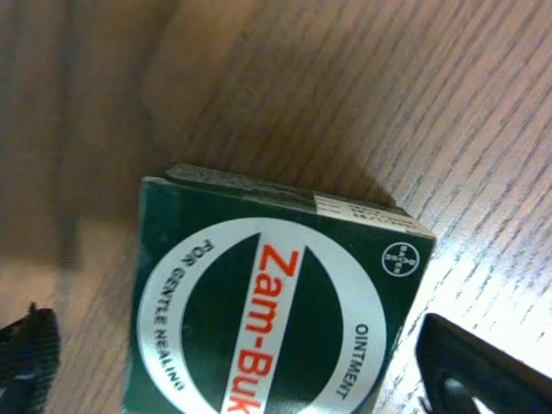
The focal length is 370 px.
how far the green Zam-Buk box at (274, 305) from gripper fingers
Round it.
2 centimetres.
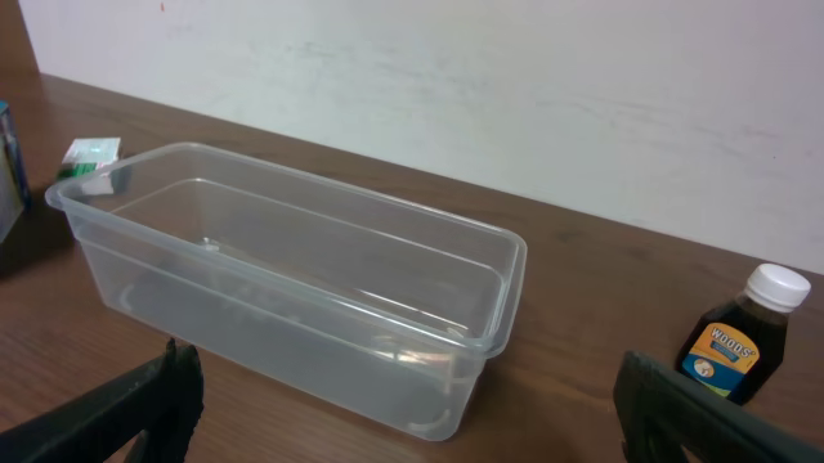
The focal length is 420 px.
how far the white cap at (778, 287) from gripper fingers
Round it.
29 centimetres.
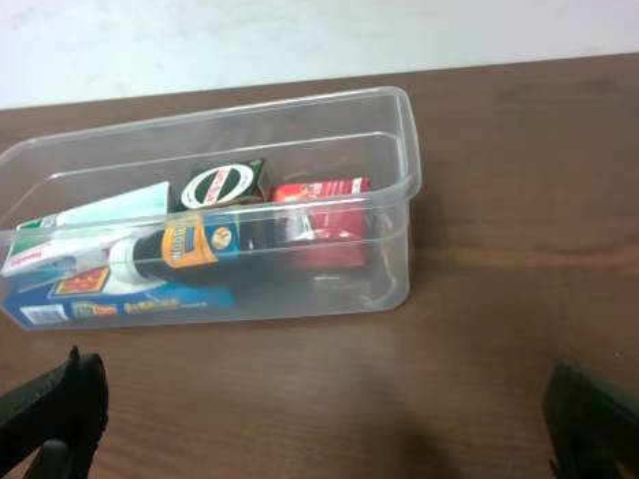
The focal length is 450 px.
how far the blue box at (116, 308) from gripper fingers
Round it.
25 centimetres.
